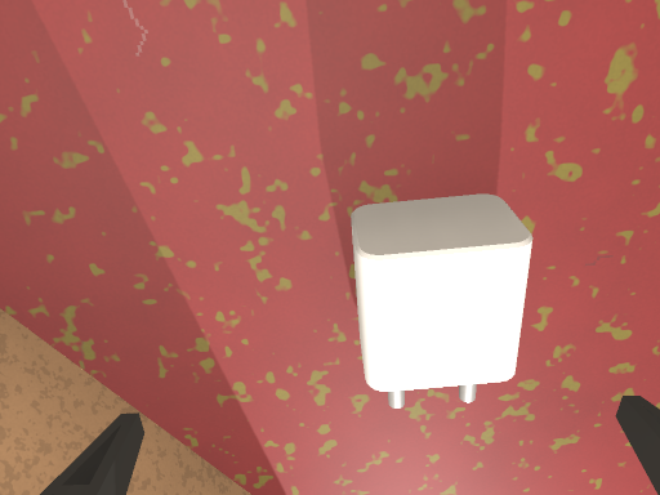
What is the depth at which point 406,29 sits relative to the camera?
101 millimetres

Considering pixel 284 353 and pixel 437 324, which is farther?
pixel 284 353

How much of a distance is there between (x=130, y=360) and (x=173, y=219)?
0.048 meters

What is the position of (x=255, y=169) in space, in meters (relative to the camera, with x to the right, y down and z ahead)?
(-0.017, -0.018, 0.114)

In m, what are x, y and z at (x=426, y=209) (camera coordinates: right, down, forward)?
(0.022, -0.009, 0.114)

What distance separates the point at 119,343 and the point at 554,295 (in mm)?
119

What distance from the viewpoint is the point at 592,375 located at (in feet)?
0.493

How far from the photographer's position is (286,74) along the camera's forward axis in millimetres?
104

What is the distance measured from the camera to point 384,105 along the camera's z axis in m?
0.108

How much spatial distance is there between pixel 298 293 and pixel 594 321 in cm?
8.3

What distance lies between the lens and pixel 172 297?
0.430ft

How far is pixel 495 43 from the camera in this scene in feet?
0.337

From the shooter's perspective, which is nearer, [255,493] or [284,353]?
[284,353]

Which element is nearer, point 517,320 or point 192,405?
point 517,320

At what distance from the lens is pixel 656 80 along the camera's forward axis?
0.353ft

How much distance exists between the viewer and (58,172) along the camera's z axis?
11.3 cm
